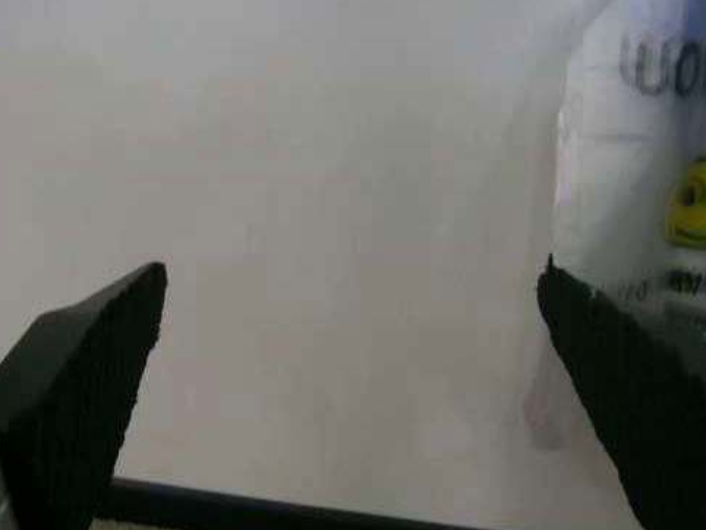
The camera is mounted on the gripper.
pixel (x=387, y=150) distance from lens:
45.4 centimetres
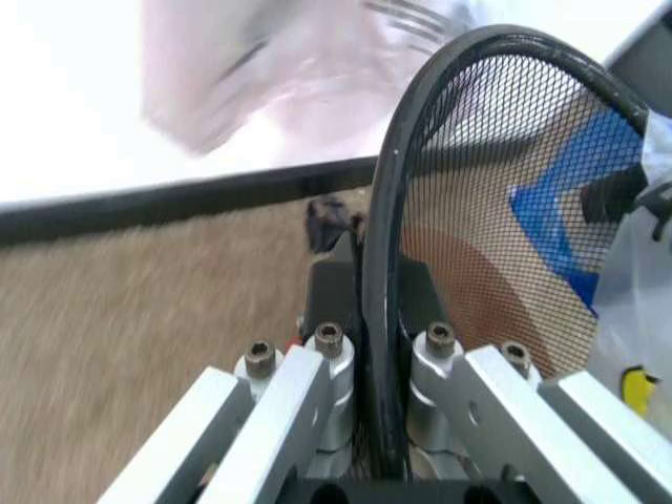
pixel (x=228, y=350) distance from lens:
36.3 centimetres
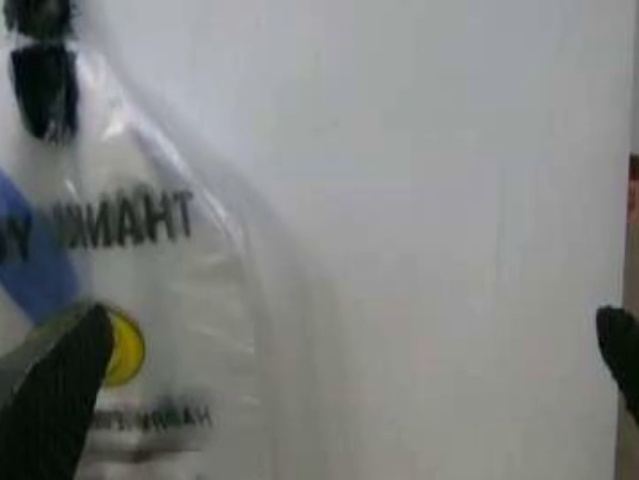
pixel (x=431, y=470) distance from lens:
56.6 centimetres
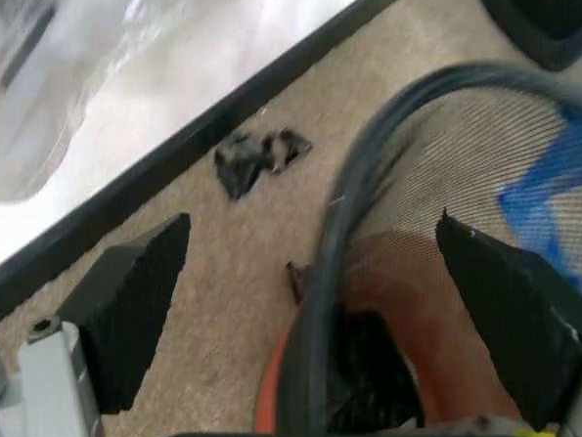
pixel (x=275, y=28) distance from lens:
33.6 centimetres
